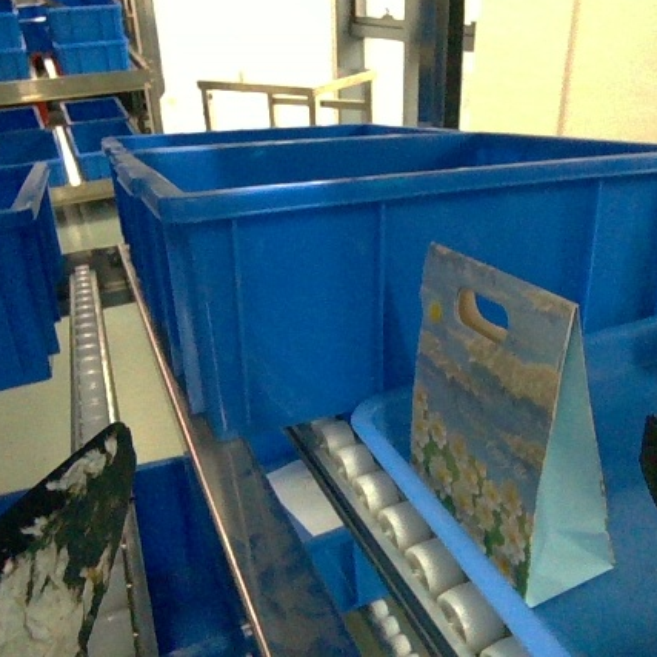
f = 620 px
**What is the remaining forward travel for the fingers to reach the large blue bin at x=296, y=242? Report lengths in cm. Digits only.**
29.0

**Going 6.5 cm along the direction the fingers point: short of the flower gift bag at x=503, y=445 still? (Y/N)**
Y.

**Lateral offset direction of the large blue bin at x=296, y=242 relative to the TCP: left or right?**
left

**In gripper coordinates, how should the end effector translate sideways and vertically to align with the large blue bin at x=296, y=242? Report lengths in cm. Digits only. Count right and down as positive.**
(-3.5, 10.0)

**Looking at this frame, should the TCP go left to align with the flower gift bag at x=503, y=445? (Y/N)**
N.

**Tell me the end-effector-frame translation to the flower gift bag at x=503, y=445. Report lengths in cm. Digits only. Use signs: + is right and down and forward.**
(7.4, 14.9, 15.6)

